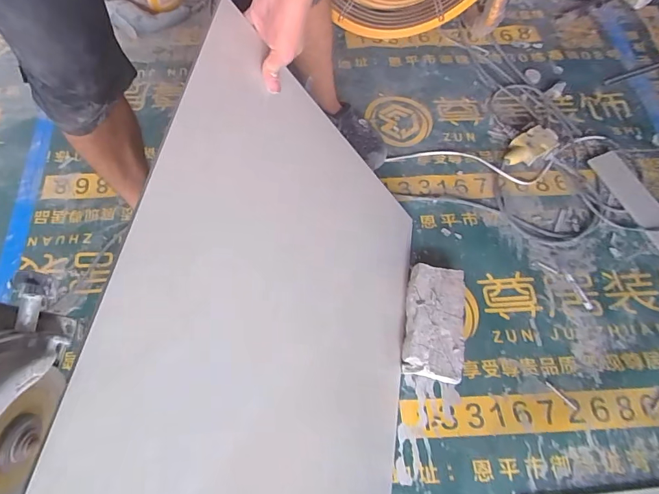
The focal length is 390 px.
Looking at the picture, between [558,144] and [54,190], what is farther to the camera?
[558,144]

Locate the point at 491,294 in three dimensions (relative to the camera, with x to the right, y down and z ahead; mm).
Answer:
(336, 101, 861)

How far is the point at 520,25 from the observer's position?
113.9 centimetres

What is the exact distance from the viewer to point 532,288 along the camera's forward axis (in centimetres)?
87.5

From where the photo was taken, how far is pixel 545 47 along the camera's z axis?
44.31 inches

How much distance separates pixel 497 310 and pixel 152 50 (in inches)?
42.93

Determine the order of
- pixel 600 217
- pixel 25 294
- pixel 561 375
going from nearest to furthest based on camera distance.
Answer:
pixel 25 294 → pixel 561 375 → pixel 600 217

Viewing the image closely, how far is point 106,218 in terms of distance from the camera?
0.83 metres

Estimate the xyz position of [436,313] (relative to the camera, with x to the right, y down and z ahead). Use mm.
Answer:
(205, 131, 788)

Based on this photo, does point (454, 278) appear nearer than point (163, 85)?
Yes

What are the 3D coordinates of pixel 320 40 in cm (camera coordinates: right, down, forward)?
(-2.0, -39.1, 73.5)

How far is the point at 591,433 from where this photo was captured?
780 millimetres

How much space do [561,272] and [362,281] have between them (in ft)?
1.50

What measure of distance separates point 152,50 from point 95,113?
0.67 meters

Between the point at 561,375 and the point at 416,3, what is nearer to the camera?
the point at 561,375

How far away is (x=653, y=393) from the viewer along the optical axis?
2.792 ft

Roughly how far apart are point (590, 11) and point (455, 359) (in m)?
1.04

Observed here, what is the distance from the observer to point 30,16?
36.0 cm

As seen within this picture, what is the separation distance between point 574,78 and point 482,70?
22.3 cm

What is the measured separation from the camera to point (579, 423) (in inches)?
30.90

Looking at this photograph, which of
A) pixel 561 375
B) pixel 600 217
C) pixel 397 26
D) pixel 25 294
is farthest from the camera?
pixel 397 26

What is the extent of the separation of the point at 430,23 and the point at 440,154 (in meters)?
0.36

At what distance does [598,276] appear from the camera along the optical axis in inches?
36.26
